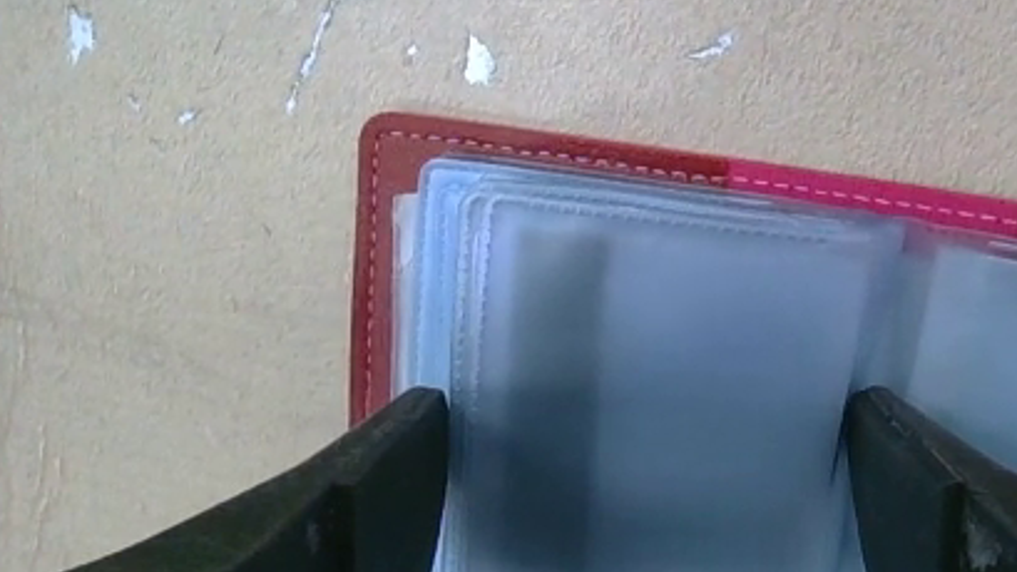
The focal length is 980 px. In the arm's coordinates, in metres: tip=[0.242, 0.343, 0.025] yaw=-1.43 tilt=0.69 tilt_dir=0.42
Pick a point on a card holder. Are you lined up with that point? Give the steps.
Card holder: at (647, 349)
Going straight down, the gripper lands at: (647, 410)
Offset right in the picture ≈ 0.003 m
Offset up in the picture ≈ 0.013 m
Picture right, in the arm's axes = (cos(yaw), sin(yaw)) = (cos(-1.43), sin(-1.43)) = (0.140, -0.990)
Picture up, in the arm's axes = (-sin(yaw), cos(yaw)) = (0.990, 0.140)
Move = offset right · picture right + offset up · picture up = 0.003 · (0.140, -0.990) + 0.013 · (0.990, 0.140) = (0.013, -0.001) m
New position = tip + move = (0.242, 0.343) + (0.013, -0.001) = (0.255, 0.342) m
Length of the move = √(0.013² + (-0.001)²) = 0.013 m
Lined up (within 0.02 m)? 0.013 < 0.02, so yes
